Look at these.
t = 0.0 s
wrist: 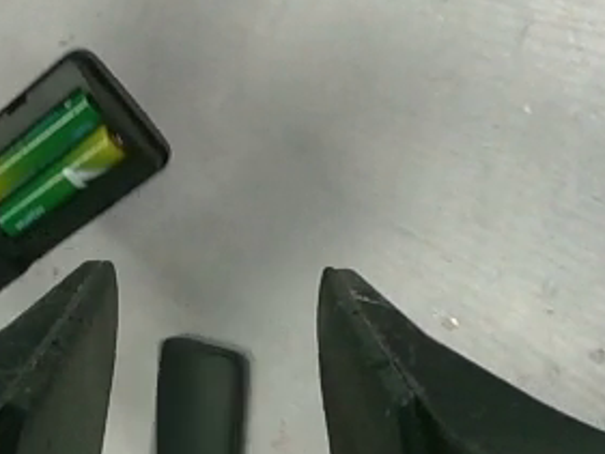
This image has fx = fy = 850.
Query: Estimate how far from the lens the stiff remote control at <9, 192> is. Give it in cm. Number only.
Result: 21.2
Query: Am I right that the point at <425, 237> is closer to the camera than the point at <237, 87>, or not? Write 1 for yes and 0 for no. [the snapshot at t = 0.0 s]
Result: 1
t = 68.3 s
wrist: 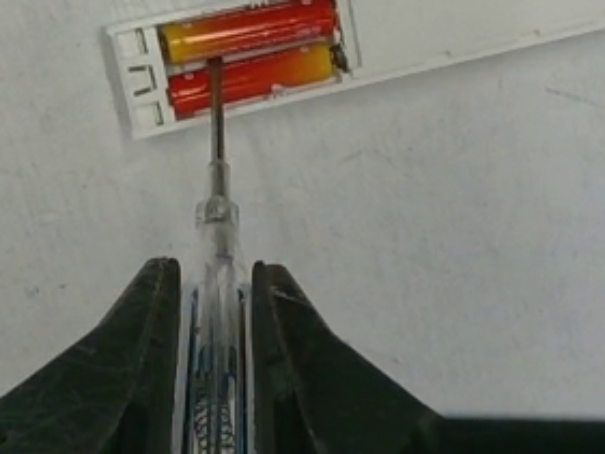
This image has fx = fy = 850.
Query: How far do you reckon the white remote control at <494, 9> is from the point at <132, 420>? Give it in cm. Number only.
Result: 20.3
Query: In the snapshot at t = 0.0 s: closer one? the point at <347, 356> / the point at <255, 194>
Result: point at <347, 356>
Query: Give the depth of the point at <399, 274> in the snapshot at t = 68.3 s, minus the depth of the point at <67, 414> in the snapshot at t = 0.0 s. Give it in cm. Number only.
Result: 15.7
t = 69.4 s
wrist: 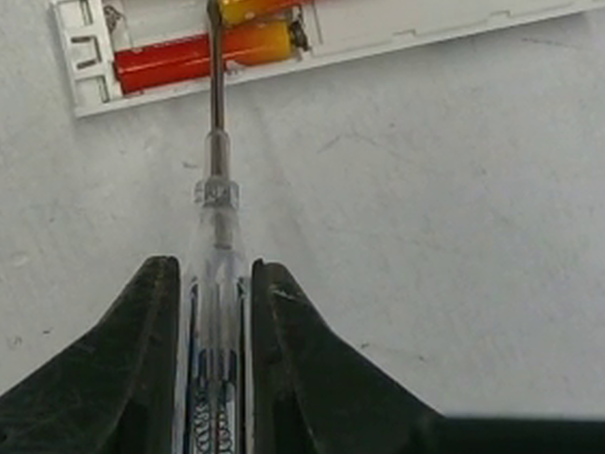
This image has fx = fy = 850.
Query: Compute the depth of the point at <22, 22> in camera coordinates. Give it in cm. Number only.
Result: 20.7
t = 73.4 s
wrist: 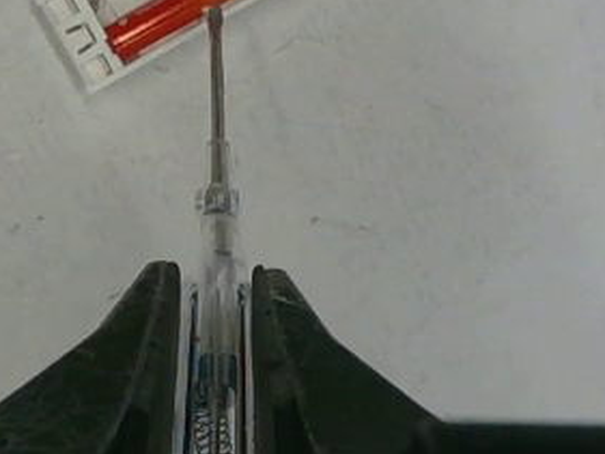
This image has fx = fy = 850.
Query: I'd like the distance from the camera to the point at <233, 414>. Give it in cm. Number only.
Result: 12.1
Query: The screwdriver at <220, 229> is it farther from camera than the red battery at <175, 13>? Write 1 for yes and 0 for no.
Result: 0
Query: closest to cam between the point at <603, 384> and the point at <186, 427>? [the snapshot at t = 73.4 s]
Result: point at <186, 427>
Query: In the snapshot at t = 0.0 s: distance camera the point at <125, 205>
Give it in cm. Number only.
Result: 33.9
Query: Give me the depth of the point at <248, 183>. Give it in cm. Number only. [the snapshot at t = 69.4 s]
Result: 22.8
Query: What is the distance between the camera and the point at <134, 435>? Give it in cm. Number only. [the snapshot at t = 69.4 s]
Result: 7.6
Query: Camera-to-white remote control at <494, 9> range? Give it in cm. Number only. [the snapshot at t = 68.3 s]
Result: 25.0
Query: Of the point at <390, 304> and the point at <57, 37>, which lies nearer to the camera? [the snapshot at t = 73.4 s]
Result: point at <57, 37>
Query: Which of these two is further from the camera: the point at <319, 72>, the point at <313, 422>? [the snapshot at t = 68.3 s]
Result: point at <319, 72>
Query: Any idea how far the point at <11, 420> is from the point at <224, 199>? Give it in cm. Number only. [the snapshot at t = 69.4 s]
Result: 8.1
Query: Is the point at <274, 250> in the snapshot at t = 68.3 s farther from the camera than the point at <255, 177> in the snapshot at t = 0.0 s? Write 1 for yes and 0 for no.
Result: 0
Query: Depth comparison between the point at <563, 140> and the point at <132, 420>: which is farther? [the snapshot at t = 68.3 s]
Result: point at <563, 140>
